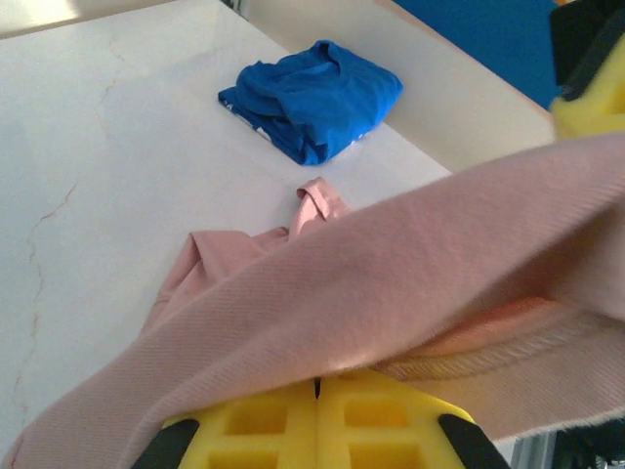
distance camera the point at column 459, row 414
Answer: 6.4 cm
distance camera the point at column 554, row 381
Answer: 7.3 cm
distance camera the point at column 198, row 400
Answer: 6.9 cm
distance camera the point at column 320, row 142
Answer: 46.1 cm
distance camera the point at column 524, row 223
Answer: 6.3 cm
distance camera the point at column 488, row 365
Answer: 7.7 cm
